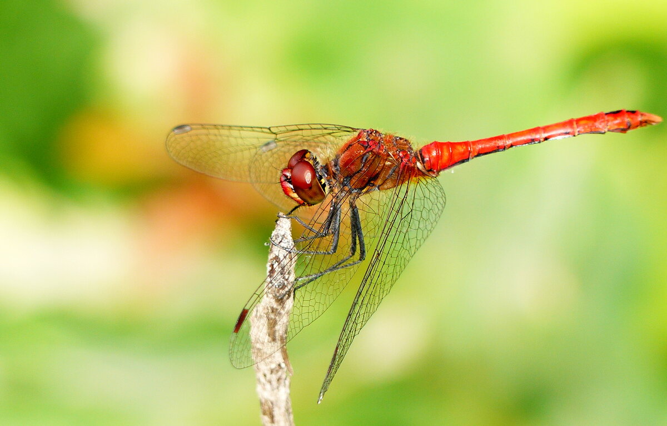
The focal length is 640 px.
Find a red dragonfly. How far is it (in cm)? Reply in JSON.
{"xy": [347, 203], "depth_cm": 5.3}
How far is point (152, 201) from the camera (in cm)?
6.0
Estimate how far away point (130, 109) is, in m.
0.06
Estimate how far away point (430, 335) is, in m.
0.06
